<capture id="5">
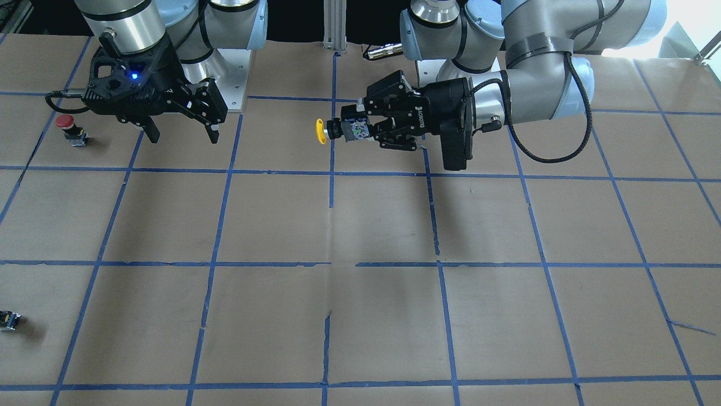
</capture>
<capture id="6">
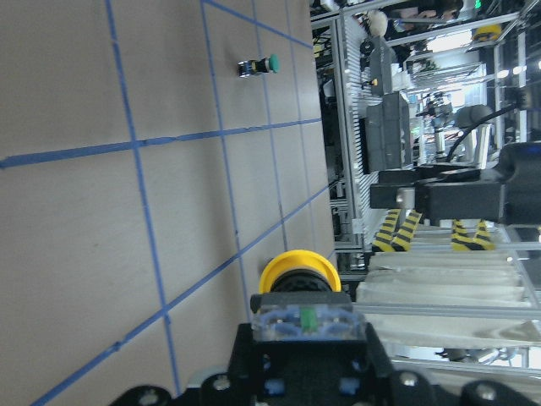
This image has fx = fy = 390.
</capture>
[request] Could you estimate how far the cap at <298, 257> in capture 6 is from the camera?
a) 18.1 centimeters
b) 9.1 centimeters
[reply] a
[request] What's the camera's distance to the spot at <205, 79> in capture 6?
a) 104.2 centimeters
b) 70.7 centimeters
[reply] b
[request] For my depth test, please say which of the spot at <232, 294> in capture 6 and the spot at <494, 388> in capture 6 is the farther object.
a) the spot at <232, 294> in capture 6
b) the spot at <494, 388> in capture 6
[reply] a
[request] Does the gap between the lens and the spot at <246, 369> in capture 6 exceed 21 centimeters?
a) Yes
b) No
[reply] b
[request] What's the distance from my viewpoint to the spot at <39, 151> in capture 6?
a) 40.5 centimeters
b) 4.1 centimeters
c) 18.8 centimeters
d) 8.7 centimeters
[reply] a
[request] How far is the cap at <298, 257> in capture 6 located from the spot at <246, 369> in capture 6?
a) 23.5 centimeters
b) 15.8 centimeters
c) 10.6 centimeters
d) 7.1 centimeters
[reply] d
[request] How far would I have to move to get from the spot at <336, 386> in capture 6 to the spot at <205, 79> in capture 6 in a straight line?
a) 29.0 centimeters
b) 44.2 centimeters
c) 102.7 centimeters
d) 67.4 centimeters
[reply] d
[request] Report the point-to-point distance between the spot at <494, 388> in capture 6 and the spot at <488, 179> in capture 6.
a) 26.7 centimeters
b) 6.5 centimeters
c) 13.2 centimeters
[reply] a
